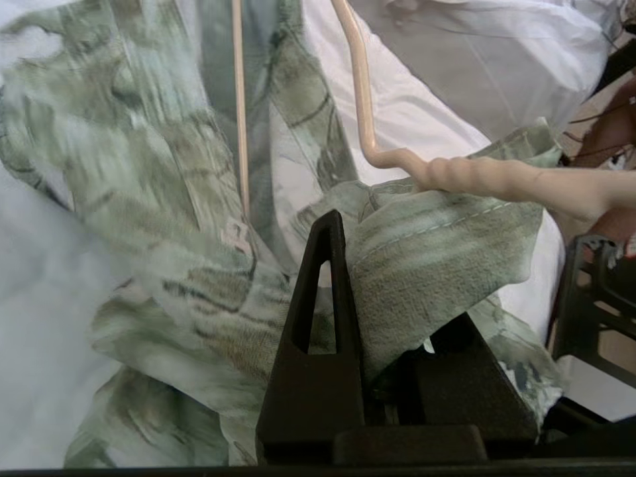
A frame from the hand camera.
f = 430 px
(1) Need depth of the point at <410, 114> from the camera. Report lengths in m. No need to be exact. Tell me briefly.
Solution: The point at <410, 114> lies at roughly 0.51 m from the camera.
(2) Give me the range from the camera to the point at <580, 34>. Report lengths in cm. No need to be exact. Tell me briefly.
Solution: The point at <580, 34> sits 94 cm from the camera.
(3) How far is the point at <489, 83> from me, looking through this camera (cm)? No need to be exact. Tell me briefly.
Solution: Relative to the camera, the point at <489, 83> sits at a depth of 98 cm.
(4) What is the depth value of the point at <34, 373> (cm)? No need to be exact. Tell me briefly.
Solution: The estimated depth of the point at <34, 373> from the camera is 25 cm.
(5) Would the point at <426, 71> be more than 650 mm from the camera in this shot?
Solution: yes
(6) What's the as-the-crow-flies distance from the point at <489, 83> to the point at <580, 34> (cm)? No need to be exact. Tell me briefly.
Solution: The estimated distance from the point at <580, 34> to the point at <489, 83> is 21 cm.
